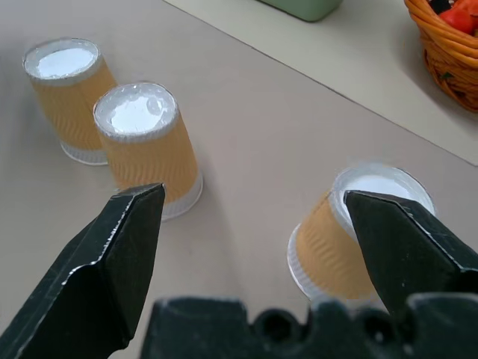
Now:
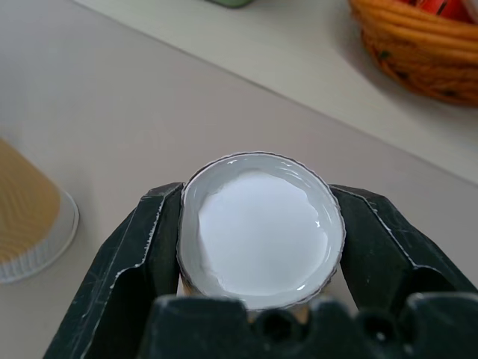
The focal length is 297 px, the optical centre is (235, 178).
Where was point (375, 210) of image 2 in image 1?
on the gripper
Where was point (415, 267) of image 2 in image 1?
on the gripper
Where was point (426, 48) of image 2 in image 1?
out of view
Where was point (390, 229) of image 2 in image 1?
on the gripper
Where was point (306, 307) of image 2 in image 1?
on the gripper
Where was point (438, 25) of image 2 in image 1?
out of view
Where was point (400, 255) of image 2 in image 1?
on the gripper
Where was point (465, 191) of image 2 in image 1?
out of view
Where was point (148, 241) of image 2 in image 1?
on the gripper
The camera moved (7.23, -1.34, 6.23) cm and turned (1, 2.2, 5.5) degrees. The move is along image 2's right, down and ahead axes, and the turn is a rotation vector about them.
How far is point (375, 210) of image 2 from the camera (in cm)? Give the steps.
Match in image 1: it moves with the camera, so can't triangulate
Estimated depth ≈ 7.3 cm
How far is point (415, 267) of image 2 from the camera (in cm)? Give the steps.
Match in image 1: it moves with the camera, so can't triangulate
Estimated depth ≈ 5.9 cm
